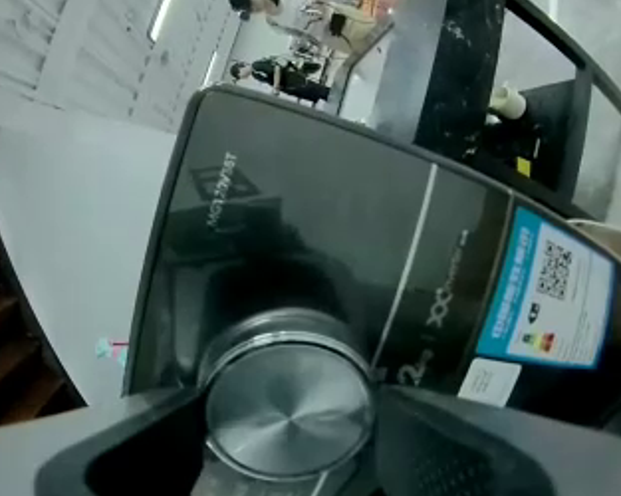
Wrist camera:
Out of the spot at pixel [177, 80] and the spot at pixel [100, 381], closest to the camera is the spot at pixel [100, 381].
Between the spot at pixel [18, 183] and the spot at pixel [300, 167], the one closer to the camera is the spot at pixel [300, 167].
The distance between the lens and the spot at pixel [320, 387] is 9.4 cm.
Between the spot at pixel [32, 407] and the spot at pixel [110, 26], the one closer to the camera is the spot at pixel [32, 407].
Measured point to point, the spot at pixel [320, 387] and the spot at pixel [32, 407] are 189.3 cm apart.
